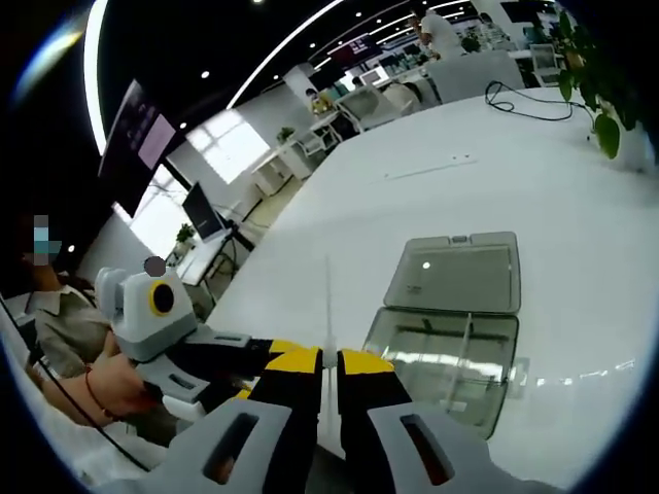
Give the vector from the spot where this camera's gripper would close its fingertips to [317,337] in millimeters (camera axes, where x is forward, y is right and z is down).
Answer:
(212, -25, 77)

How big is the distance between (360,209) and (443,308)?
0.360m

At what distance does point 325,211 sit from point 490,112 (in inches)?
26.74

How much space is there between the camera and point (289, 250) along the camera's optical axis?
0.608 m

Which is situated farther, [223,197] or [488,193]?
[223,197]

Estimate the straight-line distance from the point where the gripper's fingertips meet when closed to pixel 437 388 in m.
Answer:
0.149

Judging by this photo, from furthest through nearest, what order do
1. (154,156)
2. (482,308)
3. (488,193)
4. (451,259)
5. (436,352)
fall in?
(154,156) → (488,193) → (451,259) → (436,352) → (482,308)

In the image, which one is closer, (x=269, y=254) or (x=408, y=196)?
(x=408, y=196)

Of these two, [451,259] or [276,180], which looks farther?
[276,180]

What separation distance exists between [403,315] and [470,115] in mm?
741

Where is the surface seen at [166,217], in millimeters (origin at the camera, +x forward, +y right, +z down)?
(3763, -3599, -762)

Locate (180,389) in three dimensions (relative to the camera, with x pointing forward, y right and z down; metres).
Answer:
(0.090, -0.092, 0.084)

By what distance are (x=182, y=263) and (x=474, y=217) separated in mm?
2874

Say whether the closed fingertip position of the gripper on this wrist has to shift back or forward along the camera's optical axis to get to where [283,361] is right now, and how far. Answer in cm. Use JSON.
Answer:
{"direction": "back", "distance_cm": 3.9}

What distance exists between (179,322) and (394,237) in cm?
35.5

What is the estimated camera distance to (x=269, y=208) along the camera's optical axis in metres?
4.333

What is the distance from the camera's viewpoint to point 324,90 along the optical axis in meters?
3.204

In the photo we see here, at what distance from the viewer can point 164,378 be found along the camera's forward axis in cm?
9.5

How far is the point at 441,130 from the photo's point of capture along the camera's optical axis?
577 millimetres

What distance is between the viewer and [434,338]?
0.732 feet

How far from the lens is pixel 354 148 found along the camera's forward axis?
0.944 meters

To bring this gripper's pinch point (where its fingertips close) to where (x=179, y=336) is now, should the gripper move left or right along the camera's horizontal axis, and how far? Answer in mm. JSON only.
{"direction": "left", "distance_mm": 132}

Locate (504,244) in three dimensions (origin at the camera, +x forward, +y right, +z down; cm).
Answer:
(21.1, 21.9, -1.0)

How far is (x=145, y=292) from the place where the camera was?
115 mm

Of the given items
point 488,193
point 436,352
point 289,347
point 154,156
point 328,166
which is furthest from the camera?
point 328,166

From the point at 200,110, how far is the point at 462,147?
5.717 m

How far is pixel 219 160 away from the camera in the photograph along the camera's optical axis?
4.448 metres
